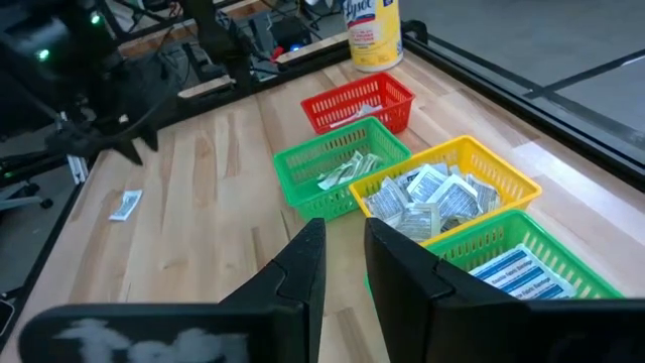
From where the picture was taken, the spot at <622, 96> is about 1582 mm away.
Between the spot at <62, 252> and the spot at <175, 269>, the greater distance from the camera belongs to the spot at <62, 252>.
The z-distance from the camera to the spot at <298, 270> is 70 mm.
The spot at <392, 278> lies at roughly 84 mm from the camera.
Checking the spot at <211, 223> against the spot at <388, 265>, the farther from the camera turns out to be the spot at <211, 223>.
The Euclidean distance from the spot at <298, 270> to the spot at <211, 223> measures 410 mm.
